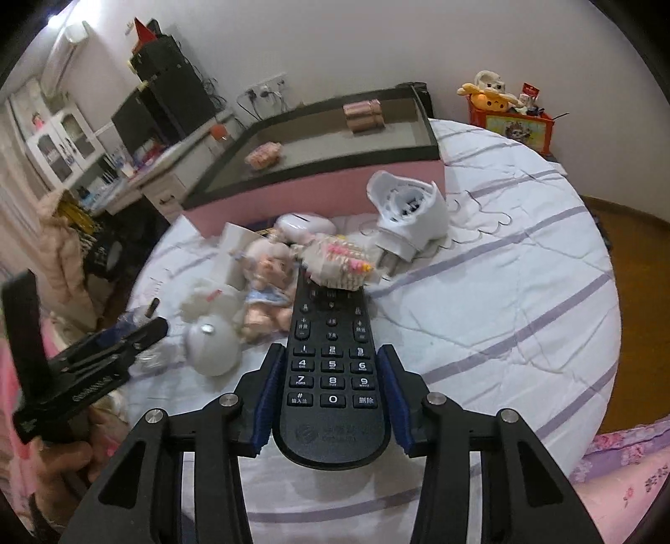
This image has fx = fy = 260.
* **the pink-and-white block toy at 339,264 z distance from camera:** 13 cm
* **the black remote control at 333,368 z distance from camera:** 11 cm
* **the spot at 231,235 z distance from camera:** 20 cm
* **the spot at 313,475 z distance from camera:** 12 cm
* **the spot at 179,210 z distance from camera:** 103 cm
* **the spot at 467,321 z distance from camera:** 14 cm
